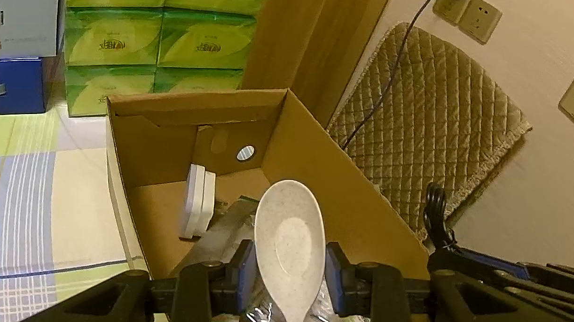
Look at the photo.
Q1. To slide the speckled white spoon at (290,241) until it touches the white charger block at (200,201), which way, left or right, must the speckled white spoon at (290,241) be pushed as seen in the image?
A1. left

Q2. If the white charger block at (200,201) were shoved straight toward the speckled white spoon at (290,241), which way would it slide in the camera's view, right or left?
A2. right

